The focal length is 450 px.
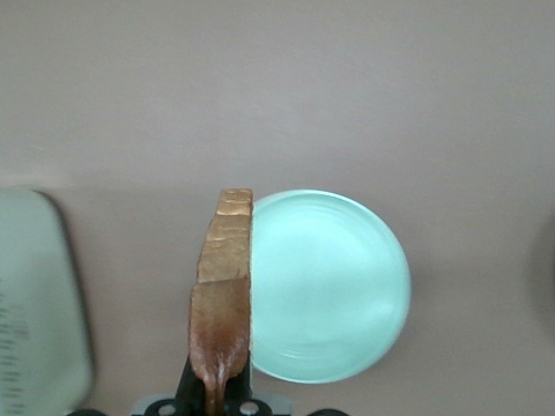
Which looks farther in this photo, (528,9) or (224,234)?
(528,9)

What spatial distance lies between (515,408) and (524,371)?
0.133ft

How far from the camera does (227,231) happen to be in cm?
18.1

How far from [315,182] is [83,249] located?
0.266 metres

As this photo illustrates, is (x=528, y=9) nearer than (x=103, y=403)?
Yes

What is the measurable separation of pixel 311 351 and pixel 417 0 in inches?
15.04

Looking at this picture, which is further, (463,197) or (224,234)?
(463,197)

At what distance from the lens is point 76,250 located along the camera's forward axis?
487 millimetres

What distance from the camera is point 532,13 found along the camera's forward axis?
46.4 centimetres

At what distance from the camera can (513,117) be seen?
47.0 centimetres

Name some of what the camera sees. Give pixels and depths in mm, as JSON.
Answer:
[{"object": "bread slice", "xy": [223, 301], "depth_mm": 145}]

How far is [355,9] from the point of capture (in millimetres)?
468

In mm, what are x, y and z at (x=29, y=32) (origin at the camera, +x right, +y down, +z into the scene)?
(-276, -196, 477)

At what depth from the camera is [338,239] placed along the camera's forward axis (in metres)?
0.475

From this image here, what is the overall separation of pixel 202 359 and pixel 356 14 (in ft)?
1.401

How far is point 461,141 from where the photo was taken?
18.59 inches

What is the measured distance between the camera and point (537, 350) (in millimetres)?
480

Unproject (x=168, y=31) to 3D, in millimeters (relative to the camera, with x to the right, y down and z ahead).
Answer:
(-118, -190, 474)
